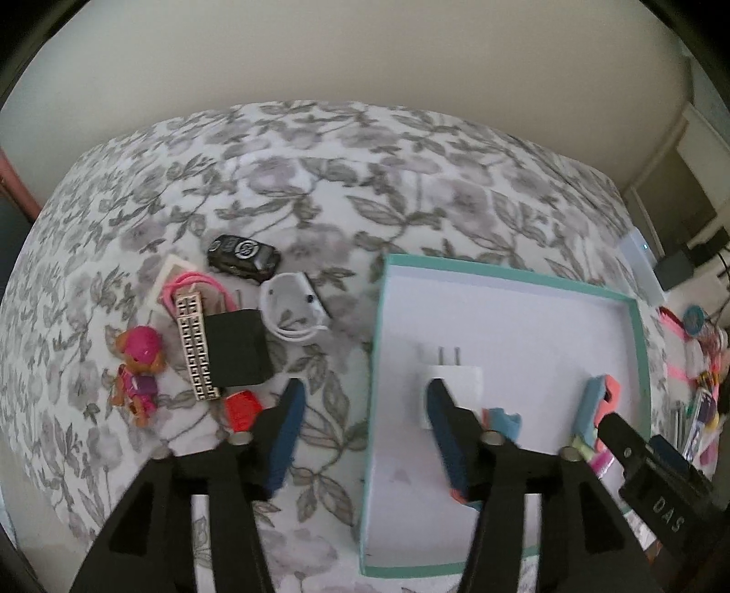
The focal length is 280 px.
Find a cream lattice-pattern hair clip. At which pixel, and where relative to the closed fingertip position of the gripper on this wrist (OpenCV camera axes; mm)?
(195, 347), offset (-121, -10, 45)

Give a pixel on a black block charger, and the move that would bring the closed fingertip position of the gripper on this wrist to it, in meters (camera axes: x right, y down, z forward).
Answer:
(235, 347), offset (-0.085, -0.012, 0.041)

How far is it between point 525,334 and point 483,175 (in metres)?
0.20

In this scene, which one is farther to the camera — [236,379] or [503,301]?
[503,301]

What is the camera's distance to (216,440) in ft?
0.59

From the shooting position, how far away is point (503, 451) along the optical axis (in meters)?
0.07

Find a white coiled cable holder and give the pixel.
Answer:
(294, 310)

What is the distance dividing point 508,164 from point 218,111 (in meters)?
0.47

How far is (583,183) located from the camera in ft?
1.01

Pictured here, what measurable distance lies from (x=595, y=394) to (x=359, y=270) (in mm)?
240

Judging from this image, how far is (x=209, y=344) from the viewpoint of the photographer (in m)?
0.17

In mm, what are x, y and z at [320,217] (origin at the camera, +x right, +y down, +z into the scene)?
(-41, -91, 252)

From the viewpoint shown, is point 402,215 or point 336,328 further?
point 402,215

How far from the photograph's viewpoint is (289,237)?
0.800 ft

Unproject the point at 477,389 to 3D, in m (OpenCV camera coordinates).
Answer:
(0.076, 0.050, 0.171)

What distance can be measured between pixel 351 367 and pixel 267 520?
139mm

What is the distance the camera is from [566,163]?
0.32 meters

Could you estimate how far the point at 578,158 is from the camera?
1.161 ft

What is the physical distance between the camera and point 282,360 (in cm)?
20.5

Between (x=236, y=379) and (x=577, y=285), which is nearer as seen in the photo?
(x=236, y=379)

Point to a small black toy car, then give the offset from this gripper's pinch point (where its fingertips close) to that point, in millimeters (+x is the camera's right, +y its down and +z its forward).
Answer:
(244,257), offset (-95, -79, 75)

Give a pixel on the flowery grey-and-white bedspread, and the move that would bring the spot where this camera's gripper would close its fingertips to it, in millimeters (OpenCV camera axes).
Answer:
[319, 182], offset (-47, -173, 140)
